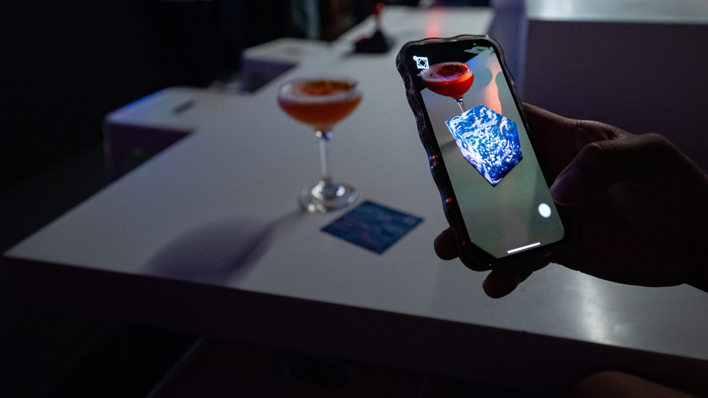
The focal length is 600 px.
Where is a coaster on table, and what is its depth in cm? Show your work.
Location: (372, 226)
Opposite edges: (321, 229), (422, 221)
Size in the image = √((422 - 321)² + (229 - 221)²) = 101 px
Actual size ≈ 10.1 cm
Distance = focal length · actual size / size in the image = 600 · 10.1 / 101 = 60.0 cm
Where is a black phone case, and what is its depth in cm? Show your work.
Location: (444, 179)
Opposite edges: (420, 40), (504, 265)
Size in the image = √((504 - 420)² + (265 - 40)²) = 240 px
Actual size ≈ 15.1 cm
Distance = focal length · actual size / size in the image = 600 · 15.1 / 240 = 37.8 cm
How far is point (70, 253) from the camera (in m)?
0.56
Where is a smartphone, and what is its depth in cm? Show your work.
Location: (481, 151)
Opposite edges: (437, 39), (522, 259)
Size in the image = √((522 - 437)² + (259 - 39)²) = 236 px
Actual size ≈ 15.0 cm
Distance = focal length · actual size / size in the image = 600 · 15.0 / 236 = 38.1 cm
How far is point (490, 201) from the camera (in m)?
0.38
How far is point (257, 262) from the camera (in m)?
0.55
